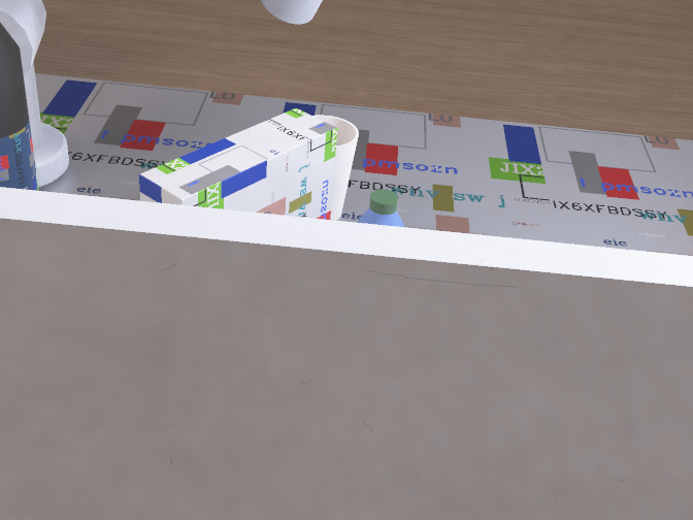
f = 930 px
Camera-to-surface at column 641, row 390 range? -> The depth is 361 mm.
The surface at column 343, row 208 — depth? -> The surface at column 343, row 208 sits about 1195 mm away.
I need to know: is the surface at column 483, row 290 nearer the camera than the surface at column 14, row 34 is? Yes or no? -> Yes
